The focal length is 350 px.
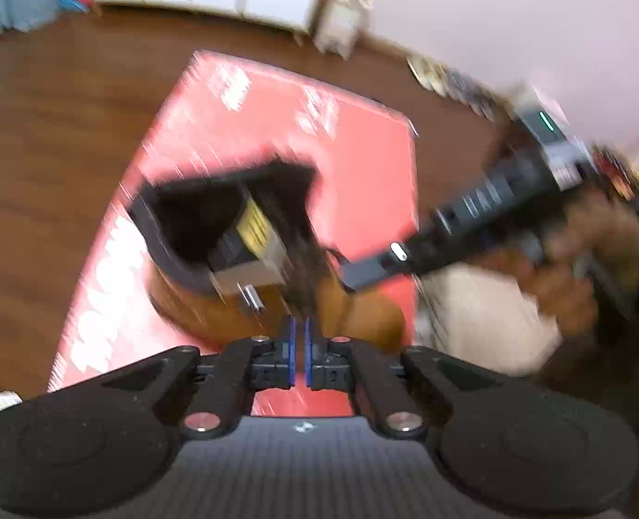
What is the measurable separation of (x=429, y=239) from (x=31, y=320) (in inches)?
44.84

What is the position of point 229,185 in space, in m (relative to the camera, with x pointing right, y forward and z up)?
(-0.067, 0.247, 0.055)

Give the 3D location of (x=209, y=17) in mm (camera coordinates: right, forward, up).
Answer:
(-652, 1625, 1457)

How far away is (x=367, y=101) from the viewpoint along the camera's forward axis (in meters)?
1.64

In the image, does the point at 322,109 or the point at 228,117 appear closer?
the point at 228,117

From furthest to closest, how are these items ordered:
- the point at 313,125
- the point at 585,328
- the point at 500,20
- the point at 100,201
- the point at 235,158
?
the point at 500,20, the point at 100,201, the point at 313,125, the point at 235,158, the point at 585,328

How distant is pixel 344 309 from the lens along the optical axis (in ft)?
1.10

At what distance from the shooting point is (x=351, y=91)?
1640 mm

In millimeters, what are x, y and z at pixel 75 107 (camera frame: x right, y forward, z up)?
(-1065, 1110, 651)

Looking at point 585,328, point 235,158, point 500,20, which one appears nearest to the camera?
point 585,328

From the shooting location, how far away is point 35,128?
39.88 inches

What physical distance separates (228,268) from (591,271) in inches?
9.31

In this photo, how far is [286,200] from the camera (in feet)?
0.87

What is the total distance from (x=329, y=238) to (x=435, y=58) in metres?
2.14

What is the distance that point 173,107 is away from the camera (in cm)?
44.9

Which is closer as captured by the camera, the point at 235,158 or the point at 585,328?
the point at 585,328

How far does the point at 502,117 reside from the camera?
2.07 metres

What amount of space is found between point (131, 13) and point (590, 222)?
238.8 centimetres

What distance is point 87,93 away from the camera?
1.16 meters

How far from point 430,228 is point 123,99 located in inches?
59.81

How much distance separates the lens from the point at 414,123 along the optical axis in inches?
66.07

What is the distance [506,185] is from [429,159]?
5.069ft

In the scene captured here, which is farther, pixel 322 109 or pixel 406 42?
pixel 406 42
